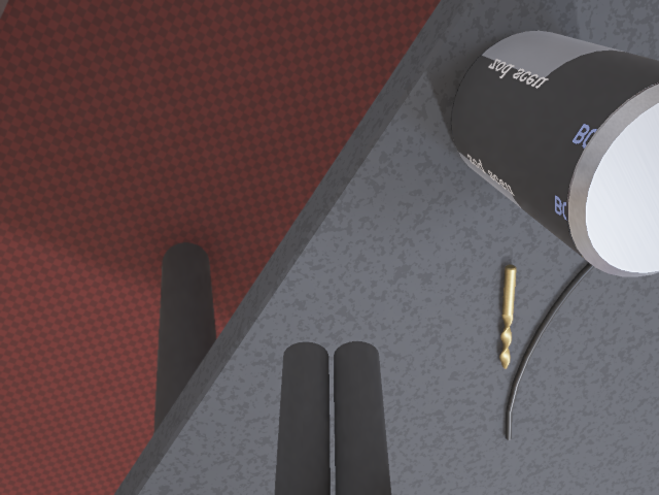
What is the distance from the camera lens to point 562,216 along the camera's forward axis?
8.34 inches

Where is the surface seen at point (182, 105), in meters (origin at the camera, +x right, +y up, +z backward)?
(-0.254, 0.245, -1.056)

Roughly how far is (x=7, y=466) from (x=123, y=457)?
23.6 centimetres

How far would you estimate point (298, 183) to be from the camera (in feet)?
3.827

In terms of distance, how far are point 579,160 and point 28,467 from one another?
1439mm

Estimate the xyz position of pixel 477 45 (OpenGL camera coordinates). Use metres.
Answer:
(0.069, 0.094, -0.285)

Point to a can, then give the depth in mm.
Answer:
(569, 142), 206 mm

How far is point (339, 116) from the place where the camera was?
3.691 feet

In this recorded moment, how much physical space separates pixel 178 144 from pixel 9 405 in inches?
25.86

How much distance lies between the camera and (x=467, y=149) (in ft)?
0.928

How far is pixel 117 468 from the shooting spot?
138.2 cm

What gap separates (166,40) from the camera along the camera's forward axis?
1.004 meters

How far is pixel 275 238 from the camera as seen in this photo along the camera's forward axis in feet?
3.967

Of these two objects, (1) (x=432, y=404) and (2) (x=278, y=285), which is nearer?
(2) (x=278, y=285)

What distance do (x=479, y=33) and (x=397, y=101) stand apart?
48 millimetres

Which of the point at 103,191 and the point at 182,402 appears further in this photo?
the point at 103,191

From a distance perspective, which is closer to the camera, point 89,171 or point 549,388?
point 549,388

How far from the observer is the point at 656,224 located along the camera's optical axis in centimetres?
21.3
